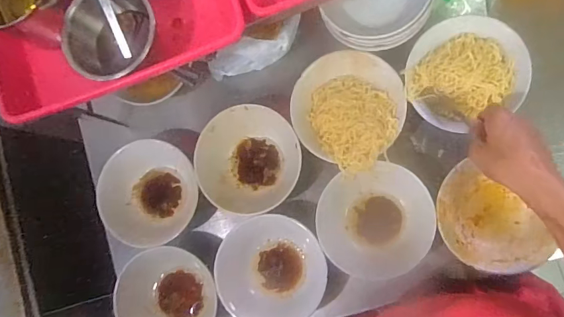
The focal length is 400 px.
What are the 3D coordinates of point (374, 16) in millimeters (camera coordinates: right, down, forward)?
(131, -197, 568)

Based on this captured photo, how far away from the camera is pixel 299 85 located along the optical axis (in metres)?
0.57

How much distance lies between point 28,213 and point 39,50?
0.35 metres

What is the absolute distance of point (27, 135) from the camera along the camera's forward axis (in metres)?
0.78

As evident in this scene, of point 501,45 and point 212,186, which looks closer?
point 501,45

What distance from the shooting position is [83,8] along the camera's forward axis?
50.8cm

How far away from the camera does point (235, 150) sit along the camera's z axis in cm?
63.0

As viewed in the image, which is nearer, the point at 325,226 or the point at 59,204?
the point at 325,226

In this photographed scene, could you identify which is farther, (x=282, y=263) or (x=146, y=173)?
(x=146, y=173)

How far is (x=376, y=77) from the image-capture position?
1.863ft

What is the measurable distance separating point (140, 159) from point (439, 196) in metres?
0.45

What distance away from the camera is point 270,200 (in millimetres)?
622

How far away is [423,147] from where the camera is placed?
0.58 m

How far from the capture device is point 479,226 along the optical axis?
531mm

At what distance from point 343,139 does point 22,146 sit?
1.893ft

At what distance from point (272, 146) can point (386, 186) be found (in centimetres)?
18.0

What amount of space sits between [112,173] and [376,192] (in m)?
0.39

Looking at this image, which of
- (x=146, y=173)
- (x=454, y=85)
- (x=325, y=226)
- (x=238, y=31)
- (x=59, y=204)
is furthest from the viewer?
(x=59, y=204)

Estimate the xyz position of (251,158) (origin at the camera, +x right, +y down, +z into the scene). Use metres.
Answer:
(-0.044, 0.001, 0.625)

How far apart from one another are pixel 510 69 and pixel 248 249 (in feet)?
1.44

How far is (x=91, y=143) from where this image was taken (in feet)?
2.32

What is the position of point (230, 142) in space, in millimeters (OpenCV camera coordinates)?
(-75, -23, 624)

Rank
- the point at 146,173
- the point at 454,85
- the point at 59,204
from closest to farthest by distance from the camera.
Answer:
the point at 454,85 < the point at 146,173 < the point at 59,204
